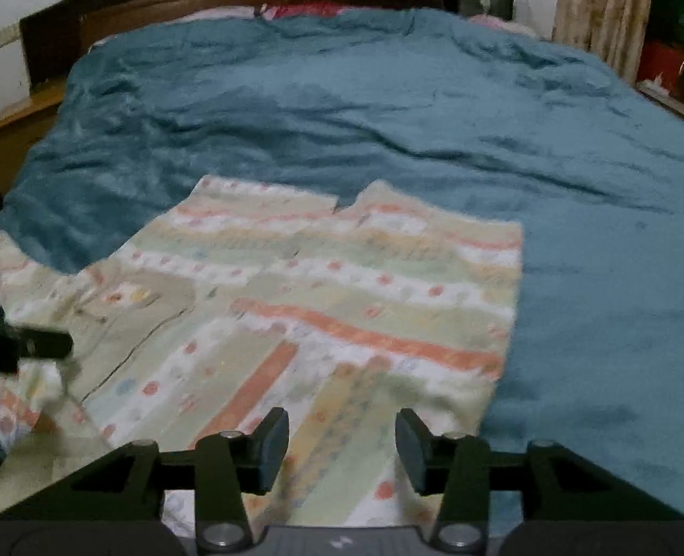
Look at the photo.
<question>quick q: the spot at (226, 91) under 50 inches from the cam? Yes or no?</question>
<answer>yes</answer>
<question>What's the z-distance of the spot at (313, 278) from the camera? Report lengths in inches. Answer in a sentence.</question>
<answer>Looking through the camera, the spot at (313, 278) is about 10.2 inches away.</answer>
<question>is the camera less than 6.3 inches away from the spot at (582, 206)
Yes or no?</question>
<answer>no</answer>
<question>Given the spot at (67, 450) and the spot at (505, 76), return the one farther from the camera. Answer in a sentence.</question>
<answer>Seen from the camera, of the spot at (67, 450) and the spot at (505, 76) the further one is the spot at (505, 76).</answer>
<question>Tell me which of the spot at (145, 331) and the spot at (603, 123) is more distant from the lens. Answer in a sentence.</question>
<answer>Comparing the spot at (145, 331) with the spot at (603, 123), the object at greater depth is the spot at (603, 123).</answer>
